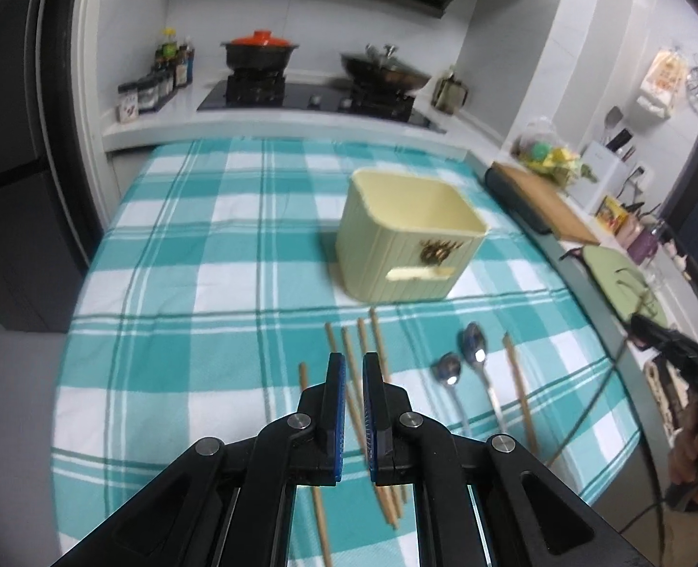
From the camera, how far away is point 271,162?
580 mm

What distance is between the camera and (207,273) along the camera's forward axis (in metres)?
0.36

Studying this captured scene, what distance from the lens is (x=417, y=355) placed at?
0.34 metres

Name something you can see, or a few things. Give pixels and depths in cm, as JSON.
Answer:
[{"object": "teal checked cloth", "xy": [184, 256], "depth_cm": 36.6}, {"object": "cream utensil box", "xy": [401, 236], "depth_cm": 29.9}]

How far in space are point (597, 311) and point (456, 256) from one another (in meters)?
0.38

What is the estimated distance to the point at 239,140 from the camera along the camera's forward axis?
62.1cm

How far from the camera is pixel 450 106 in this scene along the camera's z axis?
1.09 metres

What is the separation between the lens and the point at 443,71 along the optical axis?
3.517 feet

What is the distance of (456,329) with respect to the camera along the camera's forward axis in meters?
0.39

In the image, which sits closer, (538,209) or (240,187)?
(240,187)

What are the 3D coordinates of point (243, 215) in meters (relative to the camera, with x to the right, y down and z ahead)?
(-0.169, -0.109, 0.448)

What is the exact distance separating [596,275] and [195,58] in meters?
1.44

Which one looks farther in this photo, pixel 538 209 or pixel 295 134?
pixel 295 134

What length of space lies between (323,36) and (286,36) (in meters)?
0.15

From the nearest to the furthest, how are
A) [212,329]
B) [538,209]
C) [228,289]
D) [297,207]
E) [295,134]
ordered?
[212,329] < [228,289] < [297,207] < [538,209] < [295,134]

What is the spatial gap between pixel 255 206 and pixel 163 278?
200mm

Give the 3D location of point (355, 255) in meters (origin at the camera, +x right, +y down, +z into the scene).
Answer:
(0.008, -0.033, 0.351)

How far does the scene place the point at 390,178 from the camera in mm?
383
